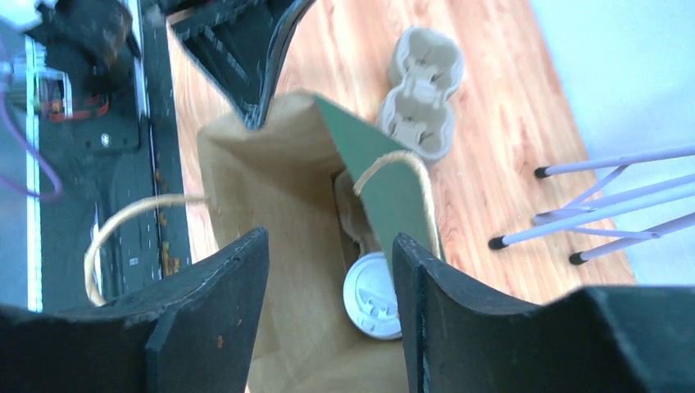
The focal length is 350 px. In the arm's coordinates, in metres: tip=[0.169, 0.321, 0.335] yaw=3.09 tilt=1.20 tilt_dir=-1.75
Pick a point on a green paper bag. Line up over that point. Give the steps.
Green paper bag: at (271, 167)
Going straight down, the gripper lands at: (279, 273)
Error right in the picture ≈ -0.012 m
Error up in the picture ≈ 0.104 m
Picture right, in the arm's axes = (cos(yaw), sin(yaw)) = (cos(3.09), sin(3.09)) = (-0.999, 0.052)
Picture up, in the arm's axes = (-sin(yaw), cos(yaw)) = (-0.052, -0.999)
Move = error right × picture right + error up × picture up = -0.012 × (-0.999, 0.052) + 0.104 × (-0.052, -0.999) = (0.007, -0.105) m
Target = tip + move = (0.169, 0.321) + (0.007, -0.105) = (0.176, 0.216) m
Length of the move = √(0.007² + (-0.105)²) = 0.105 m
Lined up already (within 0.02 m)? 0.105 ≥ 0.02, so no
